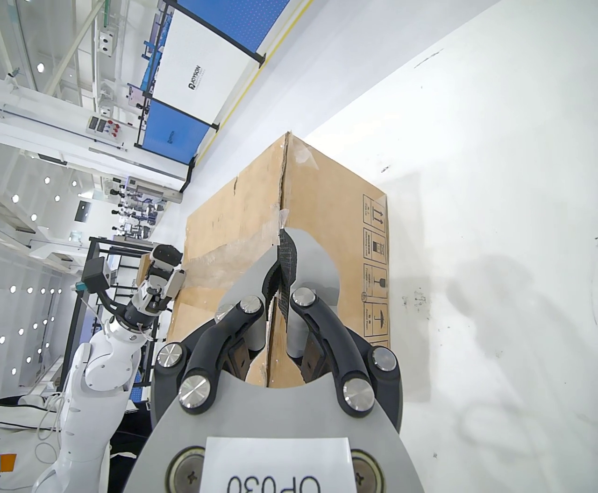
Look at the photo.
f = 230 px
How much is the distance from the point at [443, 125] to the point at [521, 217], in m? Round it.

About 0.13 meters, straight-line.

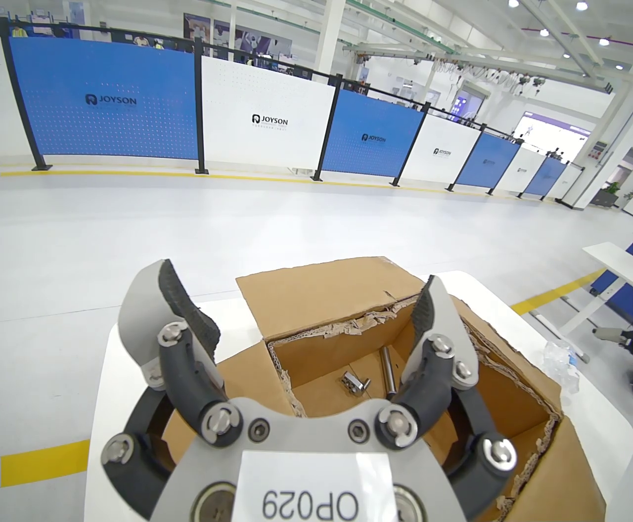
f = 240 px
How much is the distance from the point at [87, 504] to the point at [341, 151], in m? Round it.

About 3.51 meters, straight-line.

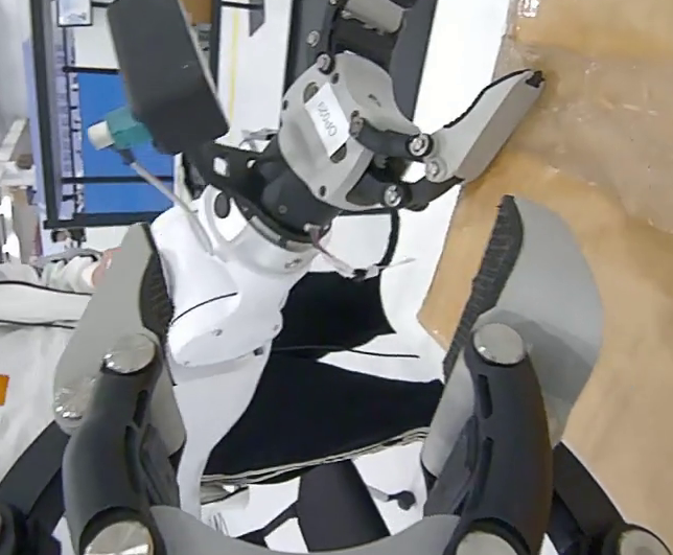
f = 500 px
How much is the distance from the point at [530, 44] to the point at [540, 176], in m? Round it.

About 0.05 meters, straight-line.

